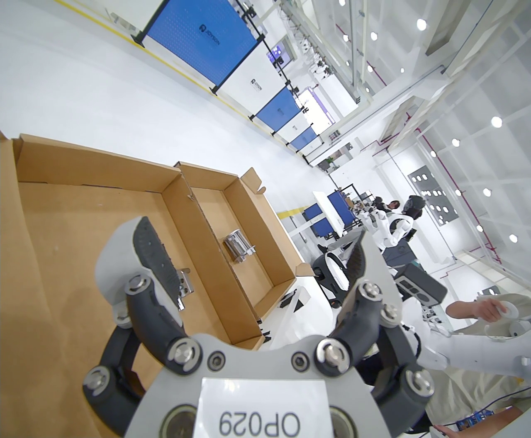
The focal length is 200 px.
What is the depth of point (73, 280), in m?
0.21
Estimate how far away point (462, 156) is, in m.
5.24
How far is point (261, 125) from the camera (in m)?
4.40
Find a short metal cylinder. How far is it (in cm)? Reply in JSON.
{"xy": [237, 246], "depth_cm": 43.0}
